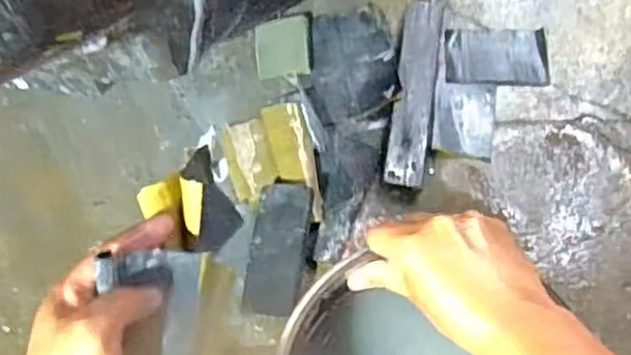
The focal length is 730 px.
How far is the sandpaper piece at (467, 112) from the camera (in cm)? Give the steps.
Opposite edges: (464, 83), (464, 158)
Physical span ≈ 8.3 cm
Apparent span = 158 - 83 = 75 px
Distance from the camera = focal length * physical span / apparent span = 730 * 8.3 / 75 = 80.8 cm
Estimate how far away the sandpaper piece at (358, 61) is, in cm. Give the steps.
Opposite edges: (356, 10), (356, 120)
Physical span ≈ 12.5 cm
Apparent span = 120 - 10 = 110 px
Distance from the camera = focal length * physical span / apparent span = 730 * 12.5 / 110 = 83.0 cm
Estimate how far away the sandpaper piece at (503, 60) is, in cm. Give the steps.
Opposite edges: (444, 57), (548, 57)
Physical span ≈ 11.8 cm
Apparent span = 548 - 444 = 104 px
Distance from the camera = focal length * physical span / apparent span = 730 * 11.8 / 104 = 82.8 cm
